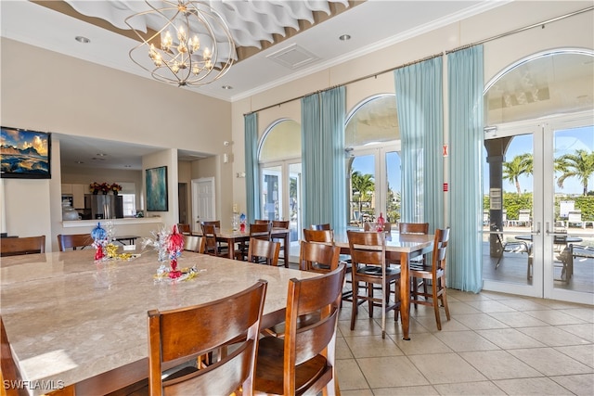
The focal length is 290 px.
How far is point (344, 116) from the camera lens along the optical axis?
537cm

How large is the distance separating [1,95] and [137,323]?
5442 mm

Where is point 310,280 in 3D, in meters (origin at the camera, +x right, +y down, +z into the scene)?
(0.05, 0.32, 1.13)

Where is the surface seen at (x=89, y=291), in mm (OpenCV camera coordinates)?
(-1025, 463, 1438)

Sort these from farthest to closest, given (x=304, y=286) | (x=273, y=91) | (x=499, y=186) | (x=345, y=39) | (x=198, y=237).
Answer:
(x=273, y=91) > (x=345, y=39) > (x=499, y=186) > (x=198, y=237) > (x=304, y=286)

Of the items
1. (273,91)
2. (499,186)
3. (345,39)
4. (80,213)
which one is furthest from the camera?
(80,213)

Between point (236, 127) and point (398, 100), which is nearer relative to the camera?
point (398, 100)

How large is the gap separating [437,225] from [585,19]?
290 centimetres

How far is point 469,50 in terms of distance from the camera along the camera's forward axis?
159 inches

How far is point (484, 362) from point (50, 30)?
6.80 m

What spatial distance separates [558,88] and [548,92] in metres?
0.09

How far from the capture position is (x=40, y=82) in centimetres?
470

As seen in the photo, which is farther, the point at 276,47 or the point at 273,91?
the point at 273,91

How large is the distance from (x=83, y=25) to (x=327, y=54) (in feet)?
12.6

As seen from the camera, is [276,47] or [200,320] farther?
[276,47]

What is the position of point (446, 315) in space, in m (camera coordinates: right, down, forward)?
(1.57, 1.23, 3.05)

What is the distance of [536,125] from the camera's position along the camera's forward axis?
377 cm

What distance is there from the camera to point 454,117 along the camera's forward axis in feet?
13.6

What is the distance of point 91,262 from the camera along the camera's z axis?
7.06ft

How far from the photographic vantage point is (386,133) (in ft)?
16.7

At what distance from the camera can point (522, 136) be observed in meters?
3.88

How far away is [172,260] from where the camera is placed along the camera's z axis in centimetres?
170

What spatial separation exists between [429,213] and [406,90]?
6.42ft
